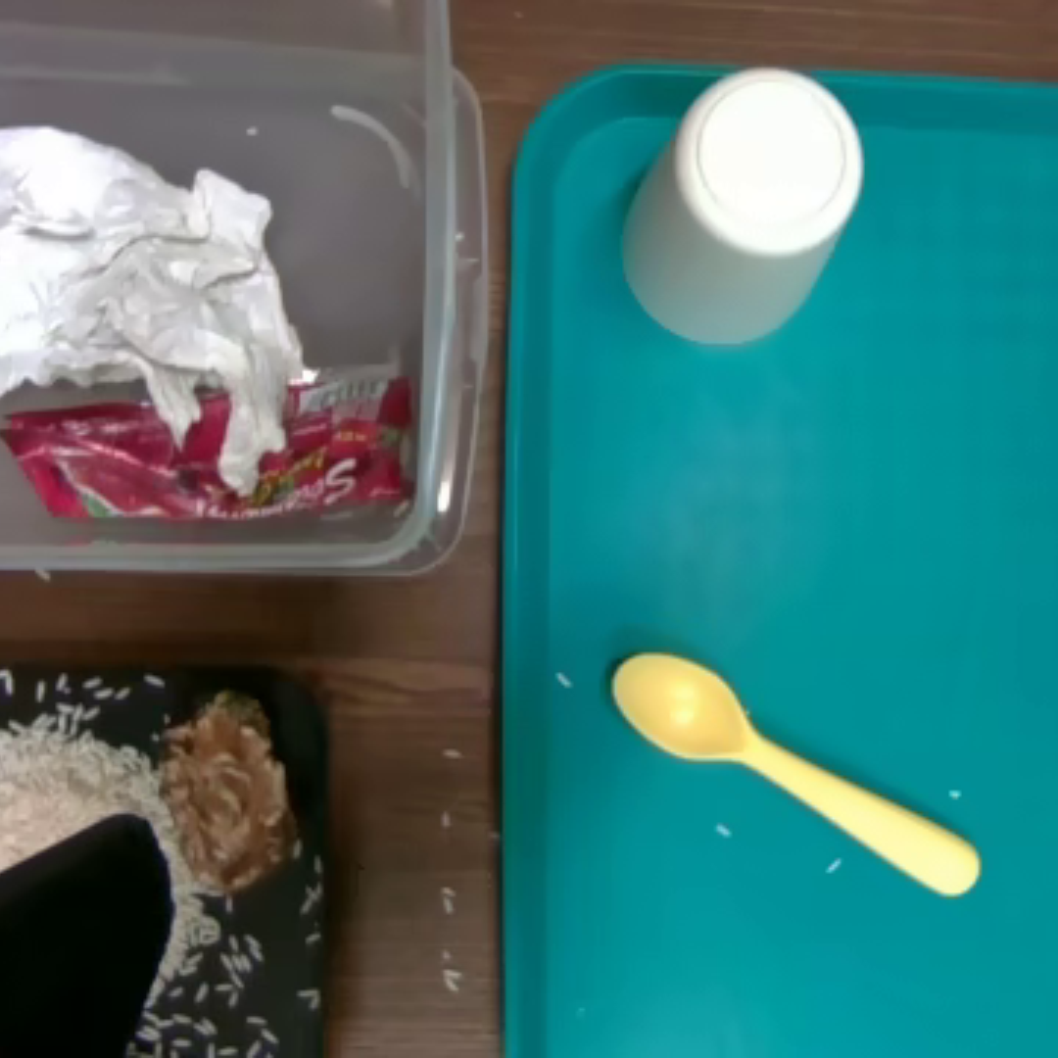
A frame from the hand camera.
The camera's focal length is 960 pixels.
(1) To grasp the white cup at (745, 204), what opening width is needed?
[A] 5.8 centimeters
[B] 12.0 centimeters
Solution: A
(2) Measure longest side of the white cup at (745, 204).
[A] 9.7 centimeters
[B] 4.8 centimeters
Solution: A
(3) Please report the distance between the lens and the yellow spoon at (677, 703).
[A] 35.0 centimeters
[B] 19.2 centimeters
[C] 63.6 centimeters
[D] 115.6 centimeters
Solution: A
